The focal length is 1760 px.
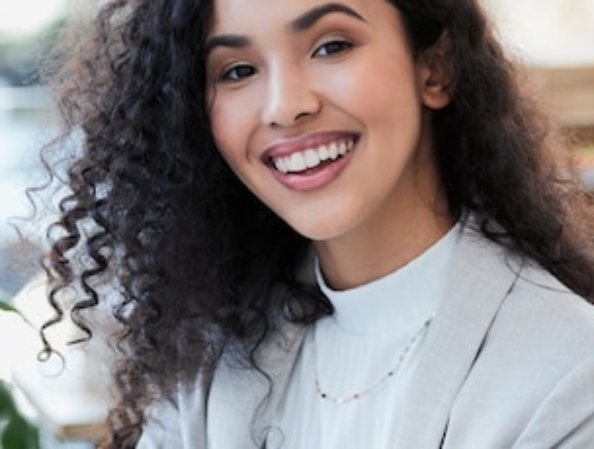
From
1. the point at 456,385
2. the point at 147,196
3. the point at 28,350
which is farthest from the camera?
the point at 28,350

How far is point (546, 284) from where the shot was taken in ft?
4.48

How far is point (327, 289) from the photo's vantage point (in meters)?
1.53

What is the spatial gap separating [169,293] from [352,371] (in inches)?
7.7

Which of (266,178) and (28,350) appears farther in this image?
(28,350)

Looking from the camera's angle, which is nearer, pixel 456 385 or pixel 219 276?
pixel 456 385

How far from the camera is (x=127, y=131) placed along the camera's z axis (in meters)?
1.56

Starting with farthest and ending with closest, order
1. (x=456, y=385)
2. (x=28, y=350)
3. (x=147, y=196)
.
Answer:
(x=28, y=350) > (x=147, y=196) > (x=456, y=385)

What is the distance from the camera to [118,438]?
1617 millimetres

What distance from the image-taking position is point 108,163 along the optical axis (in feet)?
5.21

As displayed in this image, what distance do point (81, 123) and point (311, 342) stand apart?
301 millimetres

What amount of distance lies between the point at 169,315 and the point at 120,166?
0.46 ft

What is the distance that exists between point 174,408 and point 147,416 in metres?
0.03

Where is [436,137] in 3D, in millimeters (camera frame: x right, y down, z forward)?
(118, -73, 1497)

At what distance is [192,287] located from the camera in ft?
5.14

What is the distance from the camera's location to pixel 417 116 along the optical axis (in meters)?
1.45

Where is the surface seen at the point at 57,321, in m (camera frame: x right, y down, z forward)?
(-0.22, 0.09, 1.61)

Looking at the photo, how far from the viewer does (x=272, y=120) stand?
140 cm

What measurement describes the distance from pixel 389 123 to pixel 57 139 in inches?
14.5

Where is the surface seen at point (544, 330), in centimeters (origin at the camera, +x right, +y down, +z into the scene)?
(18, 8, 131)

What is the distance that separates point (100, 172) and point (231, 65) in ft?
0.65

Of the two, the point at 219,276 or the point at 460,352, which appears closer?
the point at 460,352

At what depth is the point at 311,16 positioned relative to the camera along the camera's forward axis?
4.58 feet
